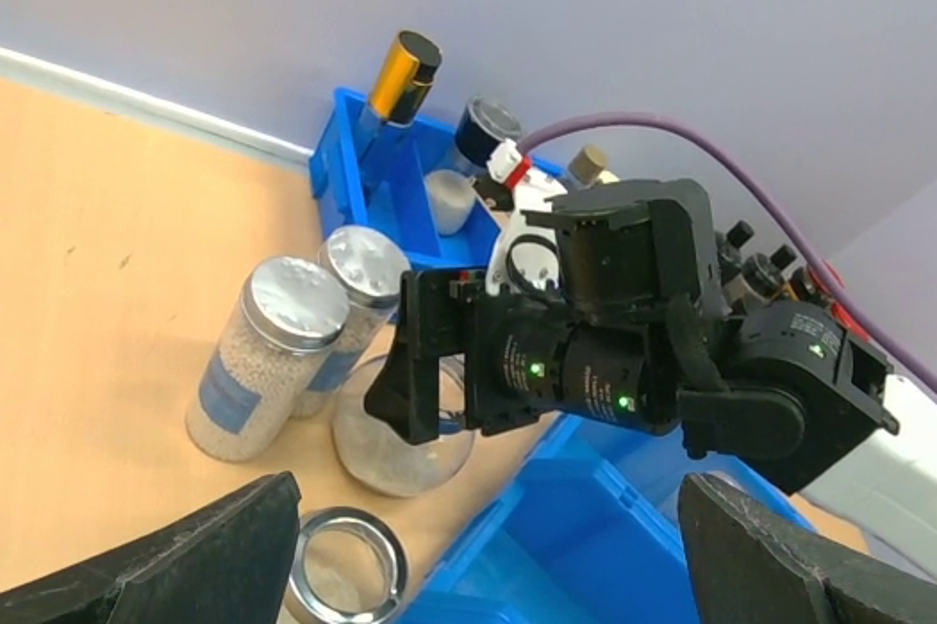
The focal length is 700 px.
How wide is the jar at 290,314 where the fingers would close on it? (in mm) No need to be exact. Say it as you would aloud.
fifty-four millimetres
